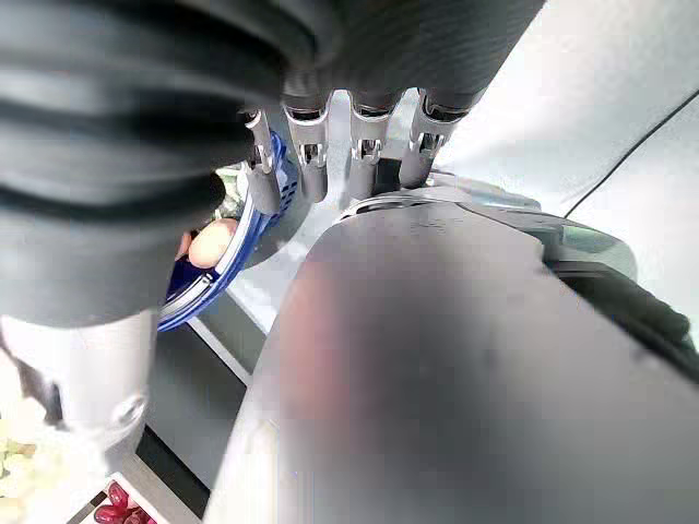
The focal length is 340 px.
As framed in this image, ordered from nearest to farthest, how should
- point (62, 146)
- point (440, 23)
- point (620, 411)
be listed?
point (62, 146)
point (440, 23)
point (620, 411)

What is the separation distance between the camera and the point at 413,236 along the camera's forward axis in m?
0.10

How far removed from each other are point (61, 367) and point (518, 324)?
0.08 metres

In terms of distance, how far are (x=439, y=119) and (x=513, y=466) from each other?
0.11 m

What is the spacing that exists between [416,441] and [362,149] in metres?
0.13

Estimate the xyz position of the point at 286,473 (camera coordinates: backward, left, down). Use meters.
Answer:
(-0.049, 0.006, 0.027)

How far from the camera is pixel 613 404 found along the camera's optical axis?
0.291ft

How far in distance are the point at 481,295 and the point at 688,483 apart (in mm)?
62

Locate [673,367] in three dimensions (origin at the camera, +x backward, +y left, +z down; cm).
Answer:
(-9.3, -9.2, 2.3)

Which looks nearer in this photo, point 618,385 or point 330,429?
point 330,429

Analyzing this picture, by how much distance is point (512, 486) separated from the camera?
0.07 meters

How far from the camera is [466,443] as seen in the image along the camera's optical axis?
0.191 ft

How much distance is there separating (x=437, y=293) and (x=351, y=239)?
0.04 metres

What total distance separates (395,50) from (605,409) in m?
0.10

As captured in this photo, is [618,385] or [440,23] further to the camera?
[618,385]

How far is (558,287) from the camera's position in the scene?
70 mm

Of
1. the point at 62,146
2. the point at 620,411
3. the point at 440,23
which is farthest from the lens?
the point at 620,411

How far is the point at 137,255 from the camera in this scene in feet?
0.17

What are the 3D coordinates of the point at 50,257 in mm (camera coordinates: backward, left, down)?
(-45, 36, -3)

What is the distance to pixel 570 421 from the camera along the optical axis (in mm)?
84

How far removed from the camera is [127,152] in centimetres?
4.3

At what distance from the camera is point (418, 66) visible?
0.240 feet

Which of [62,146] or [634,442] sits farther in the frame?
[634,442]
